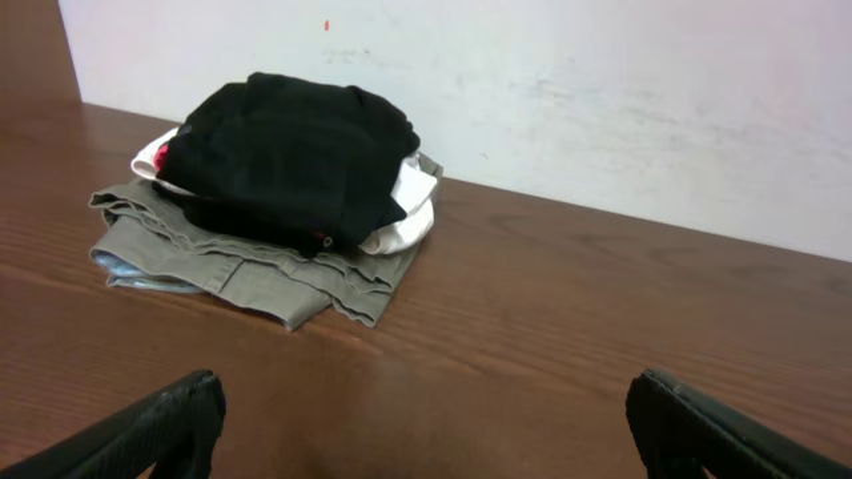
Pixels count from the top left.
How far must the fingertips go to be at the white garment located at column 397, row 237?
Roughly 28cm.
how far from the black garment located at column 290, row 147 are the gripper tips right now
Roughly 30cm.
